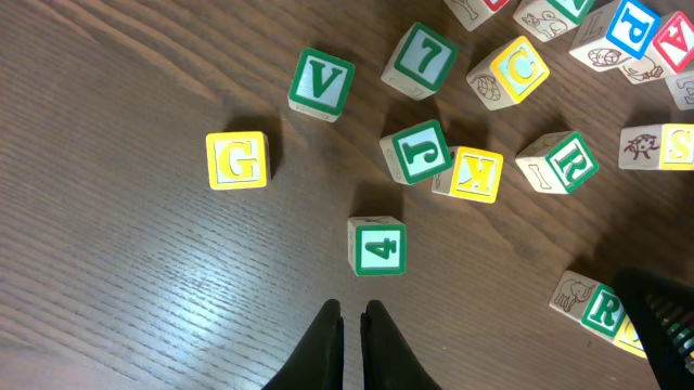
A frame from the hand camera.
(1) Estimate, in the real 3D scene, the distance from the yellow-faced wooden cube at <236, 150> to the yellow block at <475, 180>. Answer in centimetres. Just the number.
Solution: 13.8
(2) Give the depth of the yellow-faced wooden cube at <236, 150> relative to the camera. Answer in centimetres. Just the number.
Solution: 18.8
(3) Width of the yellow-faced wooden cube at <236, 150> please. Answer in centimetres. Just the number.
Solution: 3.1
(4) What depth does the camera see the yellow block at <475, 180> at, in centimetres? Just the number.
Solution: 21.0
